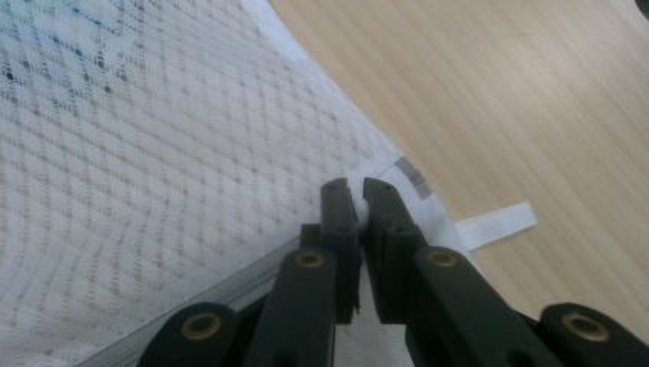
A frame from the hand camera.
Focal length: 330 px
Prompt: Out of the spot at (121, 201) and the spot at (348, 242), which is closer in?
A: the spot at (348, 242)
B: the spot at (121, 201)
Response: A

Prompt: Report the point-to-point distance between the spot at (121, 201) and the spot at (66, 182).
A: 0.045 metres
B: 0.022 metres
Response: B

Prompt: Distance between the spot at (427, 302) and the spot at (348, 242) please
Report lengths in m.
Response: 0.021 metres

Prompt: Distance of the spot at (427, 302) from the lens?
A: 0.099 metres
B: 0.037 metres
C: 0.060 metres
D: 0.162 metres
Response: C

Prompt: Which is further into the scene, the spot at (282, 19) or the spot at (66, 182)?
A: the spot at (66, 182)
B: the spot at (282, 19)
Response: B

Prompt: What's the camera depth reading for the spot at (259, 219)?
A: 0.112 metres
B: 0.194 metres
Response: A

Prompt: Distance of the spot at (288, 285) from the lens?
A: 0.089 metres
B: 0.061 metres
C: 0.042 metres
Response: B

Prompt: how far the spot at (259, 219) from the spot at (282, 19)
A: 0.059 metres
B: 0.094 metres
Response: B

